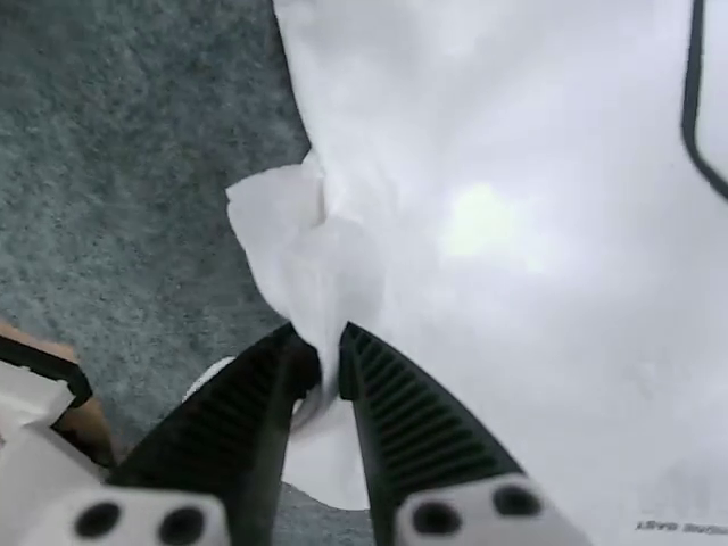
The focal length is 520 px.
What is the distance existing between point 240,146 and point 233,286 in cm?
4.9

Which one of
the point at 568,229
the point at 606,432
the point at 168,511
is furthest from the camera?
the point at 606,432

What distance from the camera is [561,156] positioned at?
0.431 feet

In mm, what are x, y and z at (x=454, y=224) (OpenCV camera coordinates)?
(27, -11, 143)

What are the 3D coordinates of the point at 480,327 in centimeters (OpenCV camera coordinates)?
(3.7, 1.8, 15.6)

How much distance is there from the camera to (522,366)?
6.30 inches

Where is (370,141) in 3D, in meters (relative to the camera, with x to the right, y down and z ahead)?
(0.003, -0.032, 0.134)

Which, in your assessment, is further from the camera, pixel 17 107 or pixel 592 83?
pixel 17 107

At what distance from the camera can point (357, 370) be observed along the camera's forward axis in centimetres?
11.3

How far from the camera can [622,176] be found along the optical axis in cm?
13.2

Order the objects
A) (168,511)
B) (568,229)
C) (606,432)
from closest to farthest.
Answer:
(168,511)
(568,229)
(606,432)

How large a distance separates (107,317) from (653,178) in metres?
0.18

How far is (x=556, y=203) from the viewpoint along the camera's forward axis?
0.450ft

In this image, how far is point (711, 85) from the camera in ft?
0.39

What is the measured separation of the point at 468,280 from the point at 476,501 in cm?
8.1

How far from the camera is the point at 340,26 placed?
120 millimetres

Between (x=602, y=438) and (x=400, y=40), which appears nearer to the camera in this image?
(x=400, y=40)

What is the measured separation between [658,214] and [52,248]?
18.3 cm

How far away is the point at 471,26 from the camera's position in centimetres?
11.7

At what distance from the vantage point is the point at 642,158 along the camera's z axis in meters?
0.13

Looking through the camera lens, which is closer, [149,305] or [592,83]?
[592,83]

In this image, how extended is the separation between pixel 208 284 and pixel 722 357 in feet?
0.52

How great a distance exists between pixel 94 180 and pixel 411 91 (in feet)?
0.32
